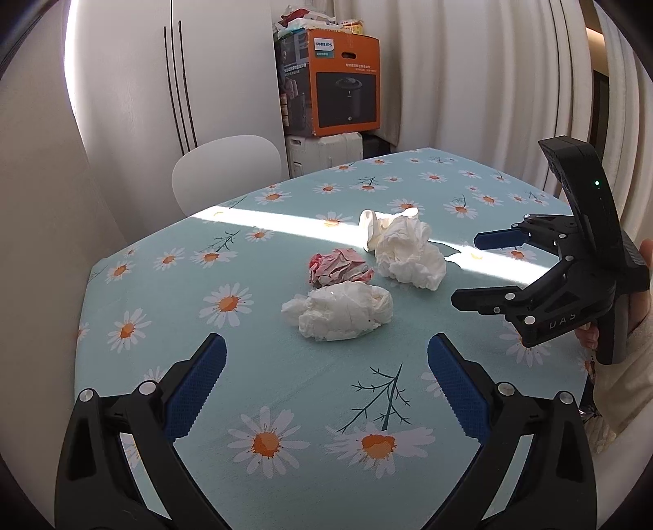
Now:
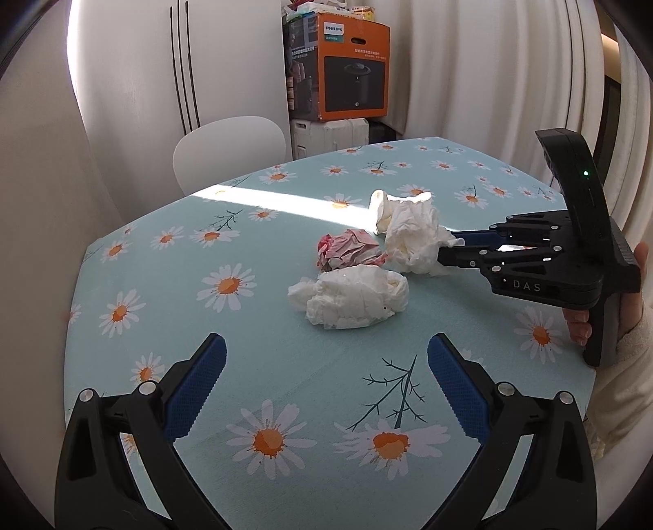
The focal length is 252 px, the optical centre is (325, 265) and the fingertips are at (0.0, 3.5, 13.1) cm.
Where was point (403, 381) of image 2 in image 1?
[390, 387]
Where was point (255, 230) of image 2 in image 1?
[252, 250]
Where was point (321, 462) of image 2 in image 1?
[314, 462]
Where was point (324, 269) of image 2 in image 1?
[315, 286]
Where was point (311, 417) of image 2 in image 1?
[304, 421]
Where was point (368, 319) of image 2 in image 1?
[355, 331]
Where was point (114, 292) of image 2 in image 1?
[120, 310]
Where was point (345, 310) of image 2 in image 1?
[333, 323]
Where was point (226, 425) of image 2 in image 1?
[228, 429]
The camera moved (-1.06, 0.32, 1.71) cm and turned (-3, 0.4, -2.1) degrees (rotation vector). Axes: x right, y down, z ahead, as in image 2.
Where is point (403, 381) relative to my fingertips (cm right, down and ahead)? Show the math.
Same point in image 1: (390, 387)
Lens distortion: too large to triangulate
Depth by eye ≈ 15.5 cm
Right of the camera ≈ 5.4 cm
Down from the camera ≈ 8.0 cm
Offset = (right, down, depth) − fingertips = (5.4, 8.0, 15.5) − (0.0, 3.5, 13.1) = (5.4, 4.5, 2.4) cm
Between the fingers? no
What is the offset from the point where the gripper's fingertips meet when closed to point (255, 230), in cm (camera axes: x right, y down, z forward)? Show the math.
Same point in image 1: (252, 250)
Lens distortion: small
Corrected for the turn = (252, 250) rotated by (3, -0.4, 2.1) degrees = (251, 234)
Shift in x = 251 − 255 = -4 px, too small to triangulate
Depth by eye ≈ 29.6 cm
Right of the camera ≈ -8.5 cm
Down from the camera ≈ -4.3 cm
Offset = (right, down, depth) − fingertips = (-8.5, -4.3, 29.6) − (0.0, 3.5, 13.1) = (-8.5, -7.8, 16.5) cm
Between the fingers? no
